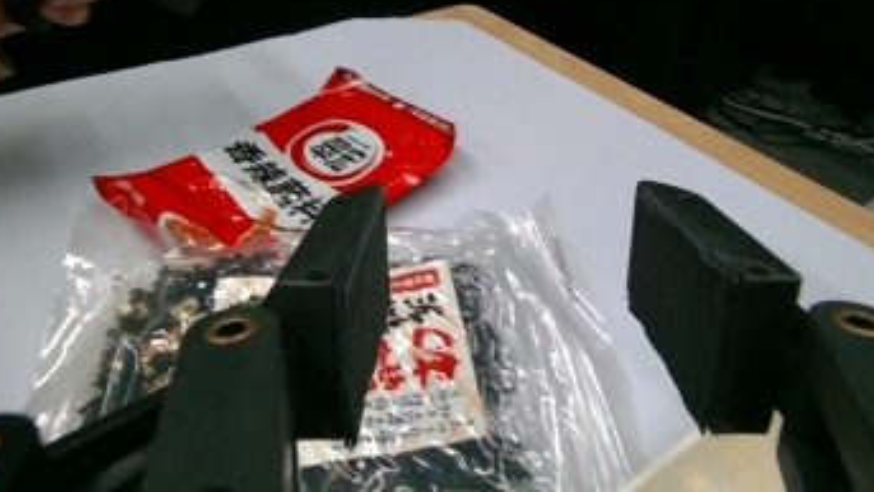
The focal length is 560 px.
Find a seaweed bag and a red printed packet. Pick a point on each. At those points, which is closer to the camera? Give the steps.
Seaweed bag: pixel (487, 409), depth: about 25.1 cm
Red printed packet: pixel (240, 192), depth: about 37.3 cm
Depths: 25.1 < 37.3
Answer: seaweed bag
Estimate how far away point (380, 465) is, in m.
0.229
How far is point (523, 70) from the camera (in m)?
0.564
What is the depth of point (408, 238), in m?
0.326
